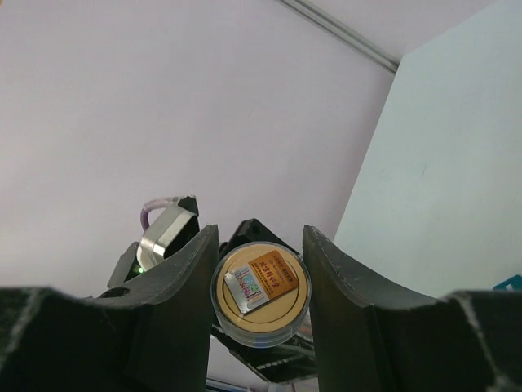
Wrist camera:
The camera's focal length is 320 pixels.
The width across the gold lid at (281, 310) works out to 3.6 cm.
